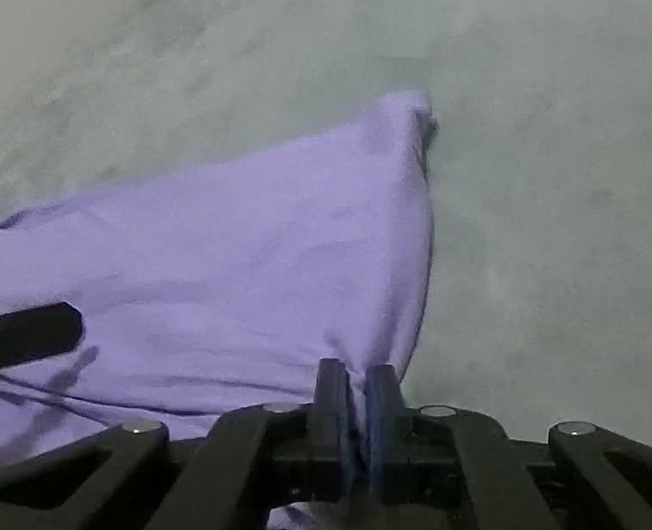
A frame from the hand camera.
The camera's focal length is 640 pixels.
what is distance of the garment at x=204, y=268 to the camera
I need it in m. 0.22 m
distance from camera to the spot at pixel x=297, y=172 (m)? 0.24 m
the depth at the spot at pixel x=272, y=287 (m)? 0.19 m
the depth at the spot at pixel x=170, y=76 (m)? 0.46 m
